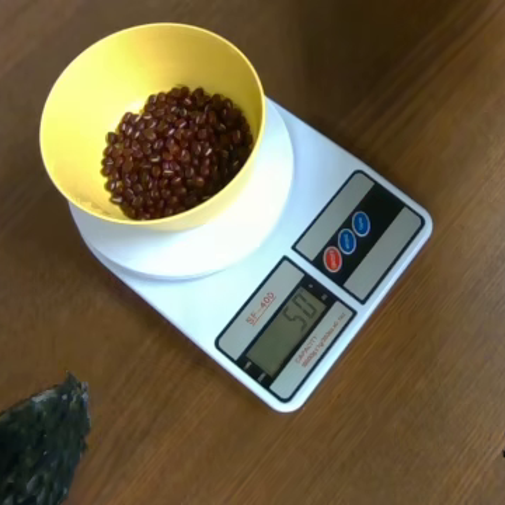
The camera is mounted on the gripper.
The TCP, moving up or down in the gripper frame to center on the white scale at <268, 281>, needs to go 6.3 cm down.
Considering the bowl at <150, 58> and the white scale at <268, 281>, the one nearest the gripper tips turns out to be the white scale.
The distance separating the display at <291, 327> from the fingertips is 17.6 cm.
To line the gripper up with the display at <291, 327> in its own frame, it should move 0.8 cm left and 8.6 cm down.
